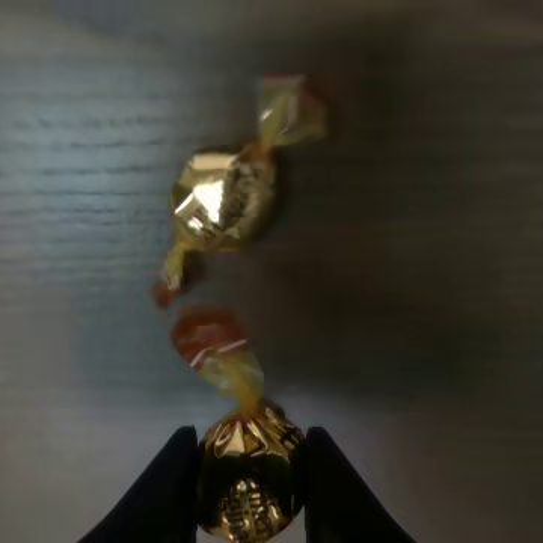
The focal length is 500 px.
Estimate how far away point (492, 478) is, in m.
0.142
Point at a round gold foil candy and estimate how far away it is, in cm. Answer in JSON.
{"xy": [249, 483], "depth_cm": 8.4}
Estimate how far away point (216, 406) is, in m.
0.134
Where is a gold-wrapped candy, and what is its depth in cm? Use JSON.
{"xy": [222, 193], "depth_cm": 10.6}
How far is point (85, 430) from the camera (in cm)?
13.6
